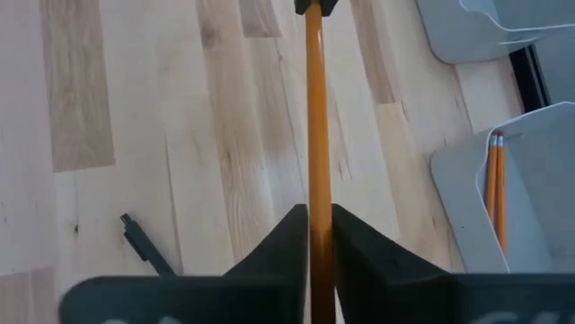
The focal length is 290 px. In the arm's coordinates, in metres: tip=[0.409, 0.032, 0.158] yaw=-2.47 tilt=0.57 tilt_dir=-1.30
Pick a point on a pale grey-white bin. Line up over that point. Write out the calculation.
Pale grey-white bin: pixel (540, 131)
Where the gripper would land: (256, 211)
Error right in the picture ≈ 0.317 m
Error up in the picture ≈ 0.092 m
Picture right, in the arm's axes = (cos(yaw), sin(yaw)) = (cos(-2.47), sin(-2.47)) = (-0.783, -0.622)
Picture up, in the arm's axes = (-sin(yaw), cos(yaw)) = (0.622, -0.783)
Move = error right × picture right + error up × picture up = 0.317 × (-0.783, -0.622) + 0.092 × (0.622, -0.783) = (-0.191, -0.269) m
Goal = tip + move = (0.409, 0.032) + (-0.191, -0.269) = (0.218, -0.237) m
Distance to move = √((-0.191)² + (-0.269)²) = 0.330 m
Lined up before moving (within 0.02 m)? 0.330 ≥ 0.02, so no
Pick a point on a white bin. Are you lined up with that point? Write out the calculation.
White bin: pixel (480, 30)
Where the gripper would land: (256, 211)
Error right in the picture ≈ 0.217 m
Error up in the picture ≈ 0.184 m
Picture right, in the arm's axes = (cos(yaw), sin(yaw)) = (cos(-2.47), sin(-2.47)) = (-0.783, -0.622)
Picture up, in the arm's axes = (-sin(yaw), cos(yaw)) = (0.622, -0.783)
Move = error right × picture right + error up × picture up = 0.217 × (-0.783, -0.622) + 0.184 × (0.622, -0.783) = (-0.055, -0.279) m
Goal = tip + move = (0.409, 0.032) + (-0.055, -0.279) = (0.354, -0.247) m
Distance to move = √((-0.055)² + (-0.279)²) = 0.284 m
Lined up (within 0.02 m)? 0.284 ≥ 0.02, so no
